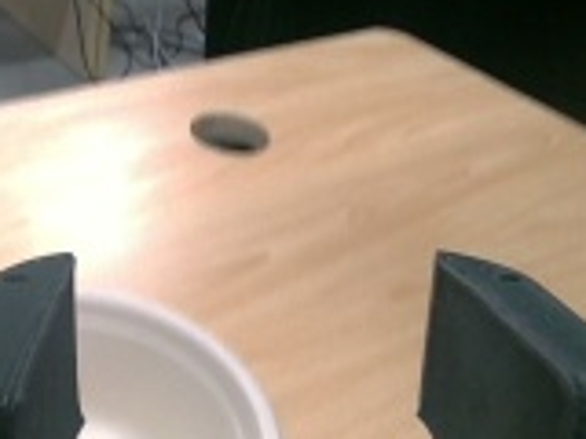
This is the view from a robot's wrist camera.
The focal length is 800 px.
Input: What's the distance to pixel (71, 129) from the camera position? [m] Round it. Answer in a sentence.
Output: The camera is separated from pixel (71, 129) by 0.46 metres.
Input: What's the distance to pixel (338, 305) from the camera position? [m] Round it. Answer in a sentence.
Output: The camera is separated from pixel (338, 305) by 0.38 metres.
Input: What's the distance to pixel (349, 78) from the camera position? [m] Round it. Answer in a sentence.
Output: The camera is separated from pixel (349, 78) by 0.61 metres.
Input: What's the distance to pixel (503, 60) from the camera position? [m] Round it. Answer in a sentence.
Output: The camera is separated from pixel (503, 60) by 1.47 metres.
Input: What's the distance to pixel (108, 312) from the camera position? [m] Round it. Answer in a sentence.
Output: The camera is separated from pixel (108, 312) by 0.28 metres.
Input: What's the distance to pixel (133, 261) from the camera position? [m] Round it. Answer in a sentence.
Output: The camera is separated from pixel (133, 261) by 0.37 metres.
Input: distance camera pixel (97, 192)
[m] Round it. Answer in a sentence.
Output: In camera coordinates, pixel (97, 192) has a depth of 0.41 metres.
